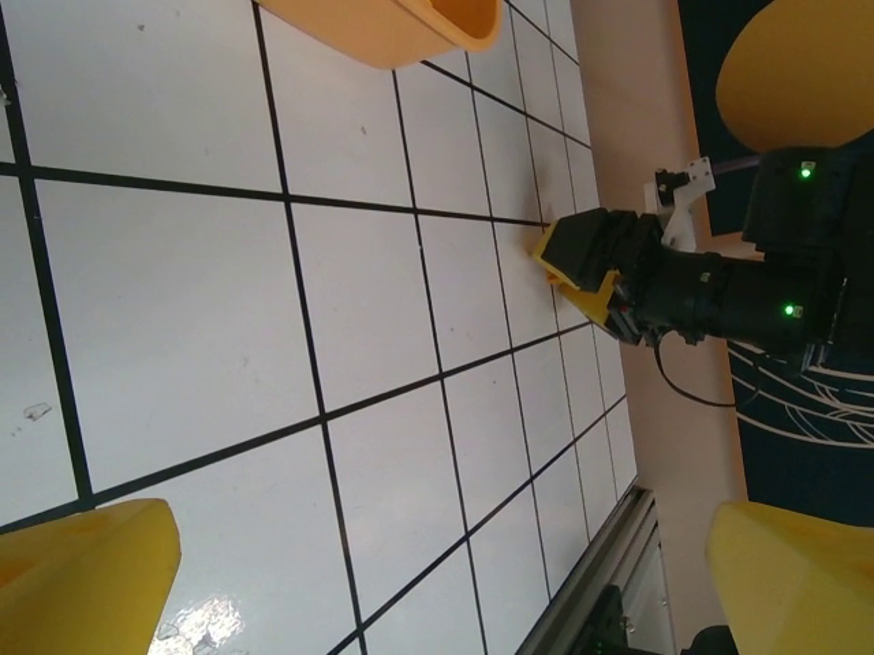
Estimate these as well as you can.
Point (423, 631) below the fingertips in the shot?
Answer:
yes
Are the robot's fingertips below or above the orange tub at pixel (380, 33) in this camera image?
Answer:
below
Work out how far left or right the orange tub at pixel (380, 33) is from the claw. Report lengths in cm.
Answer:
2.8 centimeters left
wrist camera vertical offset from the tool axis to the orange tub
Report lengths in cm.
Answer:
8.5 centimeters up
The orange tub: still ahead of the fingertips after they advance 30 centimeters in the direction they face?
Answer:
no
